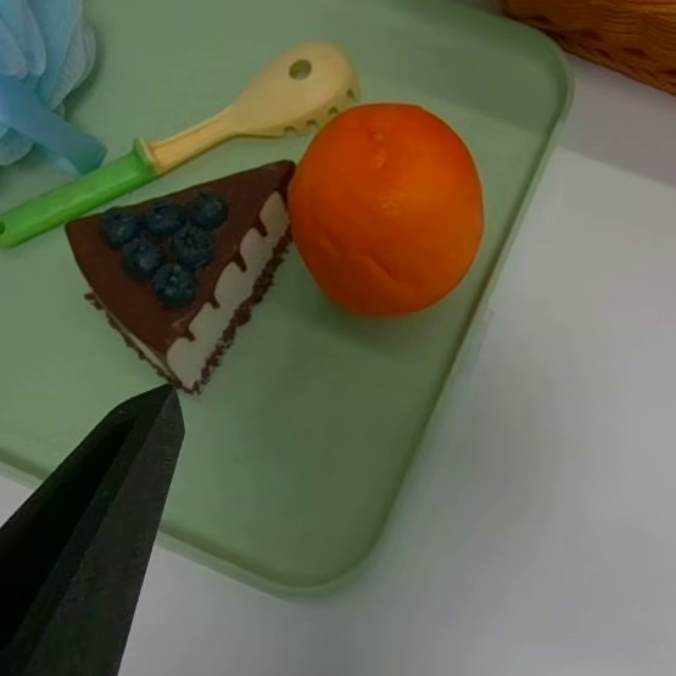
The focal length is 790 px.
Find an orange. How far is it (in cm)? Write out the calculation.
Location: (384, 186)
Endpoints: (386, 104), (386, 314)
Size in the image = 314 - 104 = 210 px
Physical size ≈ 7.3 cm
Depth = focal length × physical size / size in the image = 790 × 7.3 / 210 = 27.5 cm
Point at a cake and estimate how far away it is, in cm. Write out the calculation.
Location: (178, 253)
Endpoints: (178, 192), (224, 353)
Size in the image = √((224 - 178)² + (353 - 192)²) = 167 px
Physical size ≈ 6.4 cm
Depth = focal length × physical size / size in the image = 790 × 6.4 / 167 = 30.3 cm
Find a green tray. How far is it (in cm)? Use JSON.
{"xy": [4, 369], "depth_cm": 33.3}
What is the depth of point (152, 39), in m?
0.367
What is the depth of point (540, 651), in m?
0.304
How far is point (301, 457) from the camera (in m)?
0.322
